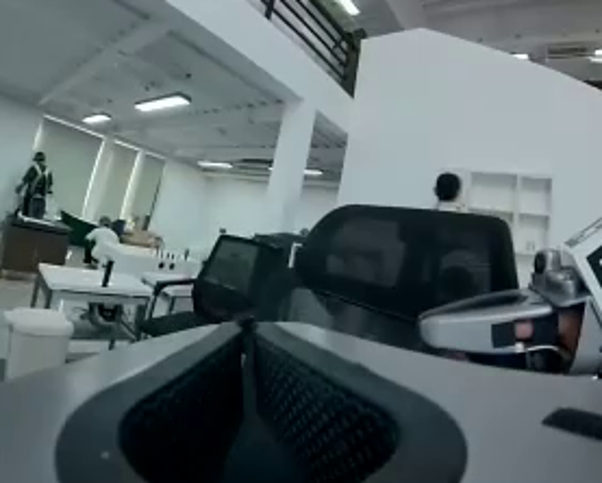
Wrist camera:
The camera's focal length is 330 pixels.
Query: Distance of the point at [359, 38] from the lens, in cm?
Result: 396.7
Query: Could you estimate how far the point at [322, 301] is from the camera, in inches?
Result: 23.2
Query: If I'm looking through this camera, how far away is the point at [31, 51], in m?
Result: 2.677
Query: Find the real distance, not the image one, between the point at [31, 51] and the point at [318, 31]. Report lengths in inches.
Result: 141.5
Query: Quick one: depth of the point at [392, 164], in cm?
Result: 329.6
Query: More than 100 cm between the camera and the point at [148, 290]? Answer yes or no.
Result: yes
